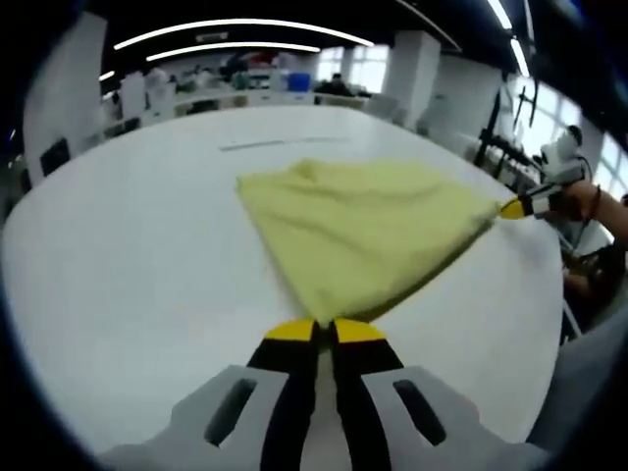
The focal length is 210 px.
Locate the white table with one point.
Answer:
(128, 255)

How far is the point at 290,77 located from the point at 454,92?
3.566 metres

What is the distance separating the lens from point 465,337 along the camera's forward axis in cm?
11.7

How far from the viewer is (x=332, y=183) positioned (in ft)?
0.806

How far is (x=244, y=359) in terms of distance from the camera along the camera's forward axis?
9.8cm

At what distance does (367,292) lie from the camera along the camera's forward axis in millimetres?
129

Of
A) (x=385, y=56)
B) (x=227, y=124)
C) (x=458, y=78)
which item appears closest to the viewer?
(x=227, y=124)

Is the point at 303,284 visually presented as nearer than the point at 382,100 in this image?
Yes

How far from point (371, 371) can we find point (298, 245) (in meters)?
0.113

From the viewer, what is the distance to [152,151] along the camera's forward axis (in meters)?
0.339

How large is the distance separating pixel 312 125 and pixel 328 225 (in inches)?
18.58

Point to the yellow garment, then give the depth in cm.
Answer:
(363, 231), 17.9 cm

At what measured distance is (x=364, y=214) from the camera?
0.202m

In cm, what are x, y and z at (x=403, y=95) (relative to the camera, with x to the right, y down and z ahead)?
(171.3, -280.0, 343.6)

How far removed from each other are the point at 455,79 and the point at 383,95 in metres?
2.824

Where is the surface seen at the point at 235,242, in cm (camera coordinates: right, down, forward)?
(-7.5, 1.1, 16.9)

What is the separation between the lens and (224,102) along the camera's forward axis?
320.3 centimetres

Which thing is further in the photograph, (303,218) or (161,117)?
(161,117)

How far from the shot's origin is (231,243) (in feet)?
0.549
